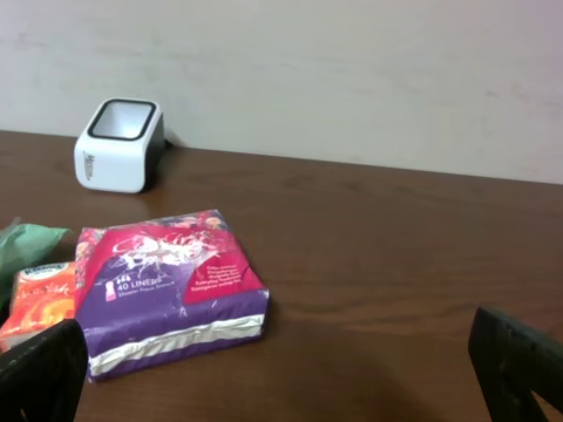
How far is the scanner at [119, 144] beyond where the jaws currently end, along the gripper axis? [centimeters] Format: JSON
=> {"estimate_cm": 37.4}
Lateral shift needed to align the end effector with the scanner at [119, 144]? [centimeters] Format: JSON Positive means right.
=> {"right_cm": -18.4}
